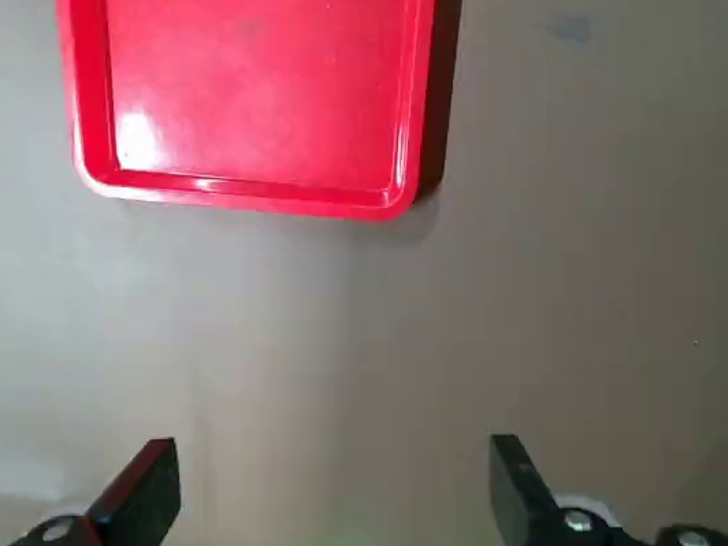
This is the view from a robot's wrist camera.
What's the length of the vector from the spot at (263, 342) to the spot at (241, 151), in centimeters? 20.4
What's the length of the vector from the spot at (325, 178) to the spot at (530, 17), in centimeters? 22.9
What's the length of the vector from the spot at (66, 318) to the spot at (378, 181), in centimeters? 38.5
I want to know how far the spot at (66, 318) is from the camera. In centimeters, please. 59.4
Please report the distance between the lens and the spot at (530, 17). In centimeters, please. 44.2
